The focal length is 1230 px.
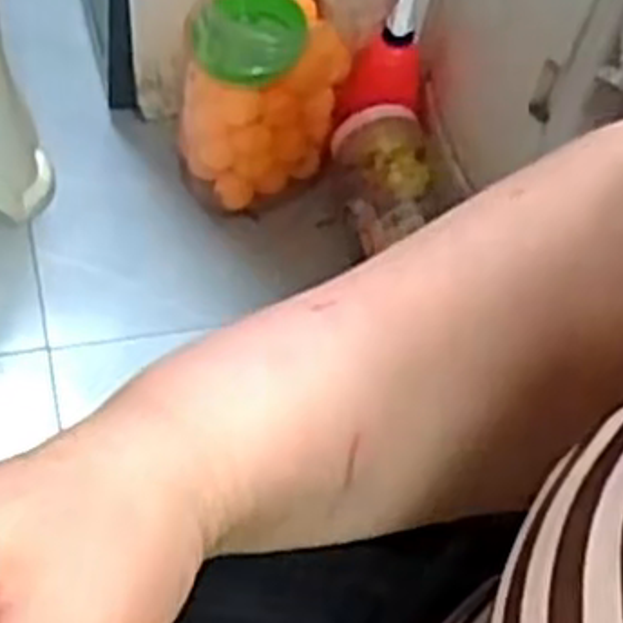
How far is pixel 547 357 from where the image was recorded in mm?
323

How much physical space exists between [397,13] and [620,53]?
426 mm

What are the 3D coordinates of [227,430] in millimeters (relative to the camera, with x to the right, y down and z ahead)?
(-19, 27, 281)

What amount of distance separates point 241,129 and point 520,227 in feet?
2.869

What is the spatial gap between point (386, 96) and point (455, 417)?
100.5 centimetres

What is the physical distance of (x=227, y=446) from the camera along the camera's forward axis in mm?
281

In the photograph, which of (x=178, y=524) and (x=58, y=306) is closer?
(x=178, y=524)

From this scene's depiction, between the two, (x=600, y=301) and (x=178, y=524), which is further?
(x=600, y=301)

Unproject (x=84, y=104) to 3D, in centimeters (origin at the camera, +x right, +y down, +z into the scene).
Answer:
(-24.6, -22.4, 132.1)

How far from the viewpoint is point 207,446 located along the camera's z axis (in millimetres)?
278

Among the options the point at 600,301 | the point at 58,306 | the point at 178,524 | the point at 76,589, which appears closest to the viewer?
the point at 76,589

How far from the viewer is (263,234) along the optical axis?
128.2cm

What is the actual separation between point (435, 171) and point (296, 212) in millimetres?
146

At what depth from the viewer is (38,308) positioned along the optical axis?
121.1cm

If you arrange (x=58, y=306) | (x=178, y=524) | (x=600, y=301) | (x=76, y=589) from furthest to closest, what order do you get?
(x=58, y=306)
(x=600, y=301)
(x=178, y=524)
(x=76, y=589)

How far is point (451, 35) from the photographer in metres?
1.237

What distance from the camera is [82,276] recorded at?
1.205 meters

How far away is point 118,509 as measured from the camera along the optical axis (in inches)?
9.72

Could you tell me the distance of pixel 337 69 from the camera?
1207 millimetres

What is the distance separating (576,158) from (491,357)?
7.3cm

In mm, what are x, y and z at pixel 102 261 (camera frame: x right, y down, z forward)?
(-207, -49, 1205)

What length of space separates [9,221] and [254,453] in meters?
0.972
